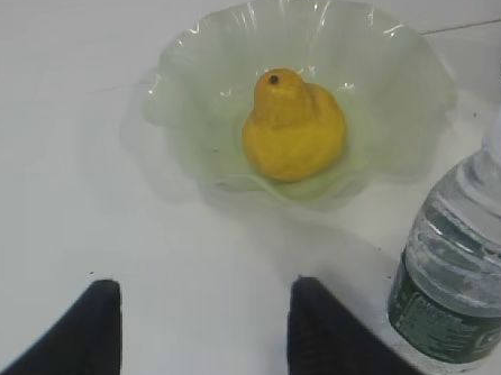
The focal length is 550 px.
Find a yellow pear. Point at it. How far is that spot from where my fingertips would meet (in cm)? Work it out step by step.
Where the fingertips would meet: pixel (204, 318), depth ≈ 12.0 cm
Yellow pear: pixel (291, 126), depth ≈ 36.8 cm
Forward = object depth − fingertip depth = 36.8 − 12.0 = 24.8 cm
Right of the fingertips ≈ 6.3 cm
Down from the fingertips ≈ -6.3 cm
Total distance = √(forward² + right² + down²) = √(24.8² + 6.3² + (-6.3)²) = 26.4 cm
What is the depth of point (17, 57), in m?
0.545
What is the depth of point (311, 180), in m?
0.398
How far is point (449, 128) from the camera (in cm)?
43.3
